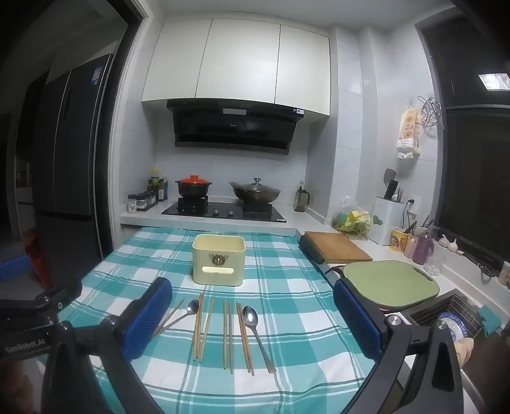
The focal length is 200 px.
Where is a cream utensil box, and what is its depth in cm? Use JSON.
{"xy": [218, 256], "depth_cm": 56.2}
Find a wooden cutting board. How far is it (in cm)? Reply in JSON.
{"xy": [335, 247], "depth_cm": 77.0}
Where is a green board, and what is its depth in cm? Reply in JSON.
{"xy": [395, 285], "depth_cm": 49.4}
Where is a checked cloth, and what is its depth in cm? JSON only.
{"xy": [319, 361], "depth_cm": 32.3}
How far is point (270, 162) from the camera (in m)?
1.54
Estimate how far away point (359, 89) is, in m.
0.94
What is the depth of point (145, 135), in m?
1.16
